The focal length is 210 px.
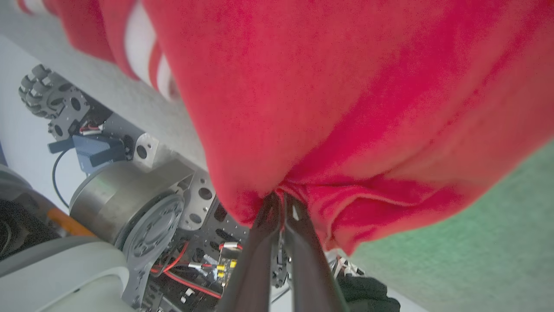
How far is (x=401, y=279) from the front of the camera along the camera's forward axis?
120 mm

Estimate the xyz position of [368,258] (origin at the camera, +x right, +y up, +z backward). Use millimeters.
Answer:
(52, -59, -121)

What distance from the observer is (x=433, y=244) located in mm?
105

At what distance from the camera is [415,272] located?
11.6 centimetres

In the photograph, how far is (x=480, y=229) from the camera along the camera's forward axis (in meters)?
0.094

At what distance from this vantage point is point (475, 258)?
0.330 ft

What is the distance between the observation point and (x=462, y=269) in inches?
4.16

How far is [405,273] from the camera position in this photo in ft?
0.387

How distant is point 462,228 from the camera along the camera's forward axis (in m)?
0.096

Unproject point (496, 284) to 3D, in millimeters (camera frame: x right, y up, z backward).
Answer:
(113, -66, -102)

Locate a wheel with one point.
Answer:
[47,95]

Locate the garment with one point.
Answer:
(329, 87)
